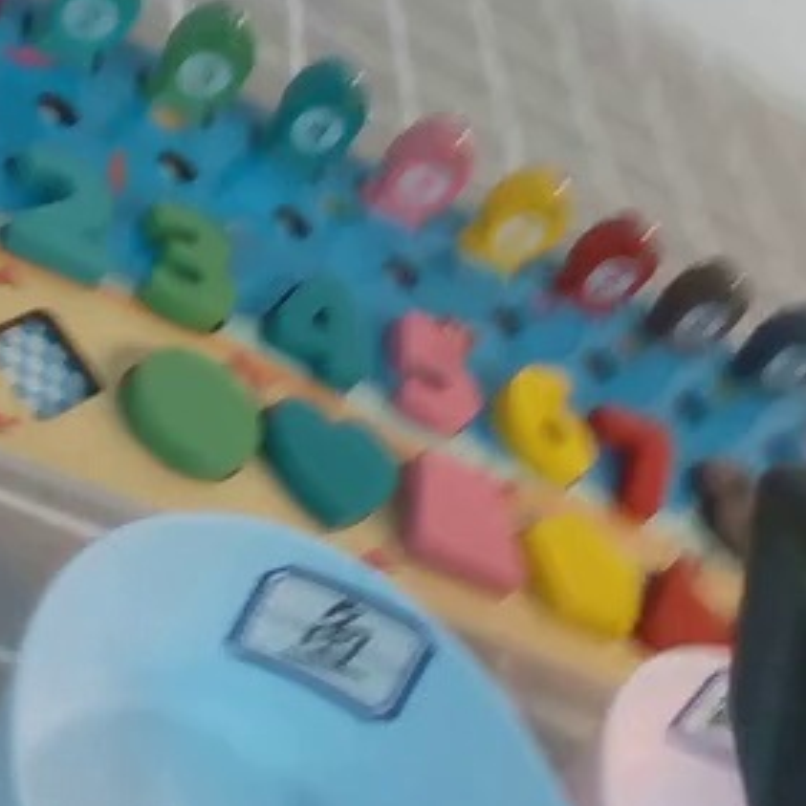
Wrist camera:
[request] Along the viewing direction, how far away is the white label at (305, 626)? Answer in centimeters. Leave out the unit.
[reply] 34.6
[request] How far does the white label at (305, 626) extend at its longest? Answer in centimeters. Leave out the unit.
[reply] 3.6
